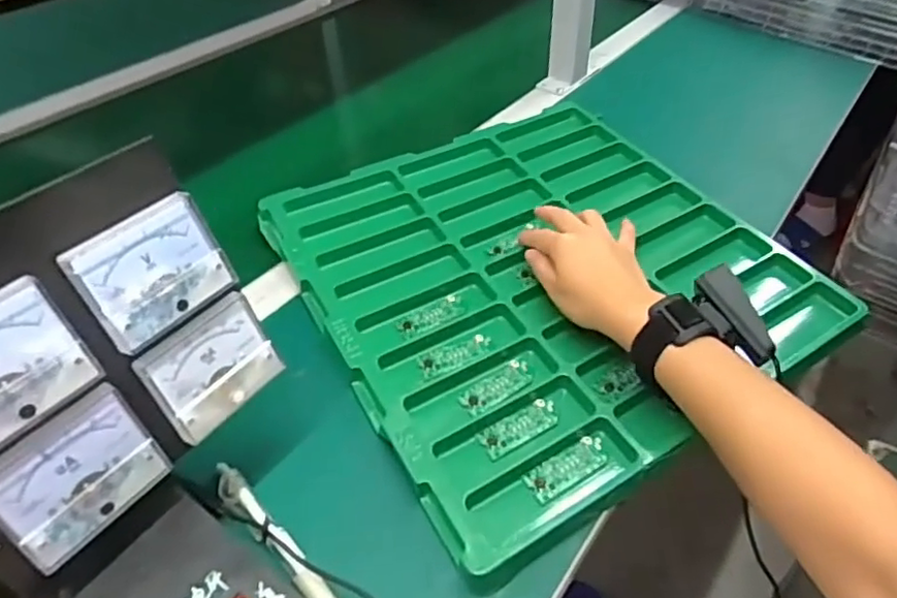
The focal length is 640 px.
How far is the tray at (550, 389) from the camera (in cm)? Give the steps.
Endpoints: (444, 546), (856, 296)
Actual size ≈ 42.4 cm
Size in pixels = √((856 − 444)² + (546 − 296)²) = 482 px
Depth = focal length × actual size / size in pixels = 640 × 42.4 / 482 = 56.3 cm
